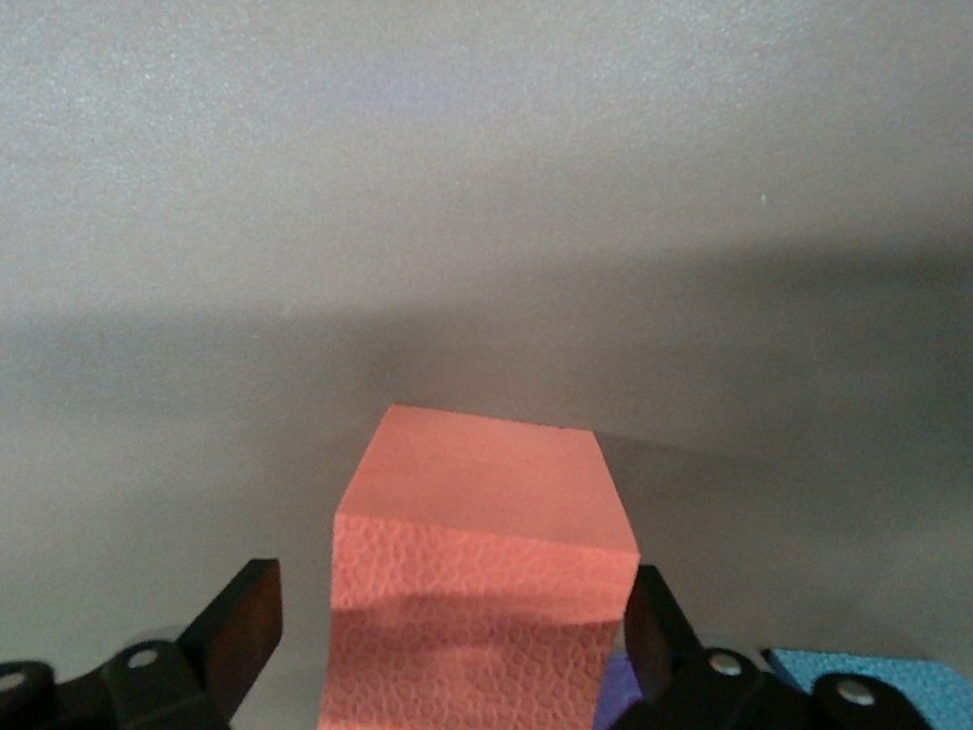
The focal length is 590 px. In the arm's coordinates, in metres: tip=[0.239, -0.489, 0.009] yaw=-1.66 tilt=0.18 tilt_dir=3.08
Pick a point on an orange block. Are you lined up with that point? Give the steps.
Orange block: pixel (478, 586)
Going straight down, the gripper lands at: (454, 594)
Error right in the image ~ 0.007 m
Error up in the image ~ 0.030 m
Image right, in the arm's axes = (cos(yaw), sin(yaw)) = (cos(-1.66), sin(-1.66)) = (-0.089, -0.996)
Image up, in the arm's axes = (-sin(yaw), cos(yaw)) = (0.996, -0.089)
Move = error right * image right + error up * image up = 0.007 * (-0.089, -0.996) + 0.030 * (0.996, -0.089) = (0.029, -0.010) m
New position = tip + move = (0.239, -0.489) + (0.029, -0.010) = (0.268, -0.499) m
Distance to move = sqrt(0.029**2 + (-0.010)**2) = 0.031 m
Lined up (within 0.02 m)? 0.031 >= 0.02, so no
